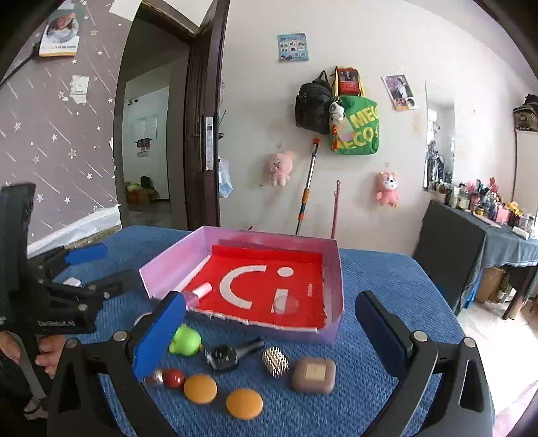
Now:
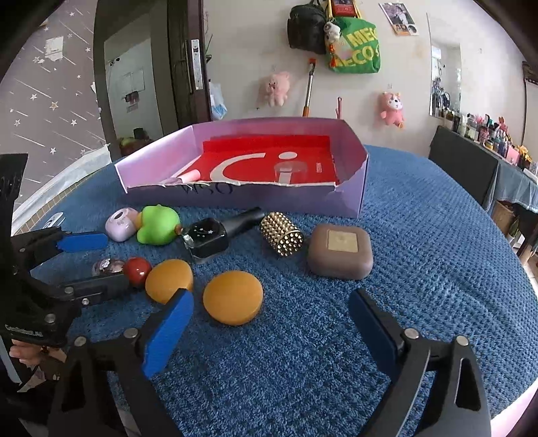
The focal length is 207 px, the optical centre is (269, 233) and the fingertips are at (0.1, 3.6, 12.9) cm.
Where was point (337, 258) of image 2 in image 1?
[310, 383]
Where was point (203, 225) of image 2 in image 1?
[221, 350]
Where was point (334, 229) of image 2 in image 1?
[311, 361]
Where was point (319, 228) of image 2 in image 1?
[302, 360]
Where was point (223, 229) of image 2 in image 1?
[235, 355]
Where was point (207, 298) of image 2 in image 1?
[229, 404]
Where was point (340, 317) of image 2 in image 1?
[308, 417]
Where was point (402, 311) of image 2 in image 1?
[350, 413]
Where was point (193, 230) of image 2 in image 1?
[215, 354]
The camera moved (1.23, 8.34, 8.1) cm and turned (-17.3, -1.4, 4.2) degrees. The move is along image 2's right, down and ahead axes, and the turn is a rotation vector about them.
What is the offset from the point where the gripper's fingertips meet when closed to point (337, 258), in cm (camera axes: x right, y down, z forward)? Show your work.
In image 1: (310, 383)
Lens distortion: too large to triangulate
Depth by eye ≈ 13.6 cm
Right of the camera ≈ 4.7 cm
Down from the camera ≈ 1.8 cm
Offset = (right, down, depth) - fingertips = (4.7, 1.8, 13.6) - (0.1, 3.6, 12.9) = (4.6, -1.8, 0.7) cm
Between the fingers? maybe
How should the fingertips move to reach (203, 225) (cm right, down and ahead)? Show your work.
In image 1: (221, 350)
Lens distortion: too large to triangulate
Depth by eye ≈ 17.0 cm
Right of the camera ≈ -5.6 cm
Down from the camera ≈ -0.6 cm
Offset = (right, down, depth) - fingertips = (-5.6, -0.6, 17.0) - (0.1, 3.6, 12.9) = (-5.7, -4.2, 4.1) cm
Between the fingers? no
